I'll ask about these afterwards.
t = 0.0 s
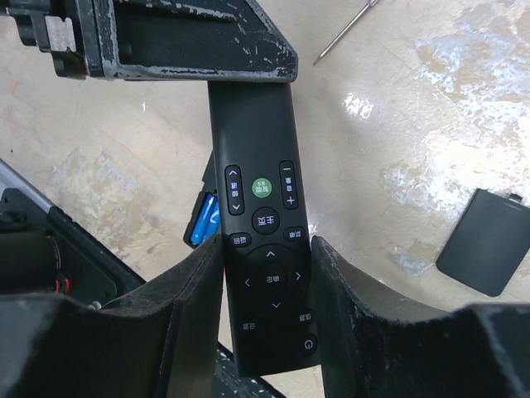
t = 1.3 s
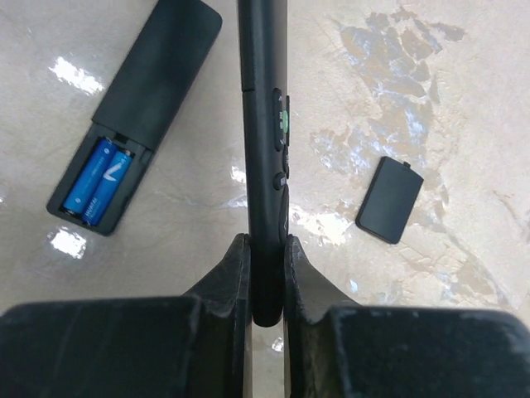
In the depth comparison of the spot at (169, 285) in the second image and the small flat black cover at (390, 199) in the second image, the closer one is the spot at (169, 285) in the second image.
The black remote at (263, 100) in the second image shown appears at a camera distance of 10.9 cm.
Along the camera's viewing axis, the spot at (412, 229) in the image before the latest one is 21.2 cm out.
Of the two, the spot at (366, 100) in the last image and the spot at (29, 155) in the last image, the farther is the spot at (366, 100) in the last image.
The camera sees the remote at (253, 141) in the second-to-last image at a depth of 14.0 cm.
